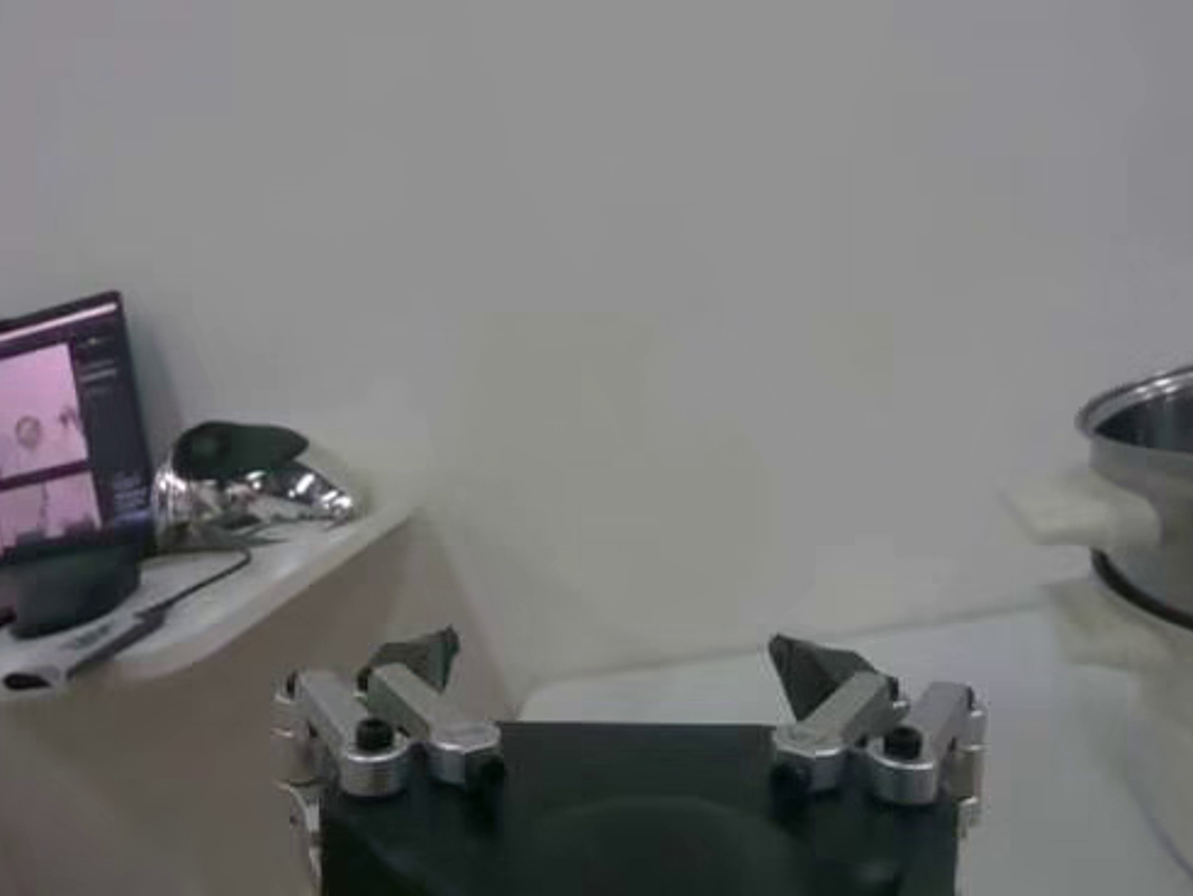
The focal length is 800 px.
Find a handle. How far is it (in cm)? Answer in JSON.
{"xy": [1072, 507], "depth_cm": 34.1}
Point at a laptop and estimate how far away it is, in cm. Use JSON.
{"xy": [1, 451], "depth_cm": 78.8}
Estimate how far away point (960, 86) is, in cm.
62.6
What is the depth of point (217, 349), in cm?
78.4
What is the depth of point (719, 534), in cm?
72.9
